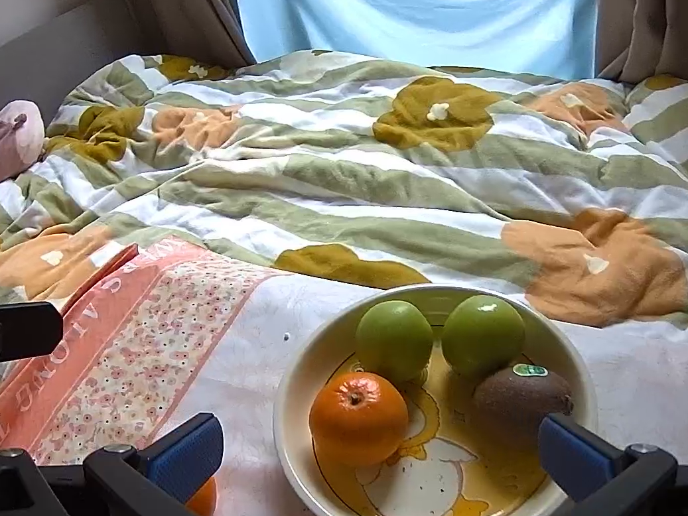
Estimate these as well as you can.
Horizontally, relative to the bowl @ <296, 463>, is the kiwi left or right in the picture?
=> Right.
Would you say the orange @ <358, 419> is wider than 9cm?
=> Nope.
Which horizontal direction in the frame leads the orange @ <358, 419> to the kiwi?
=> Right.
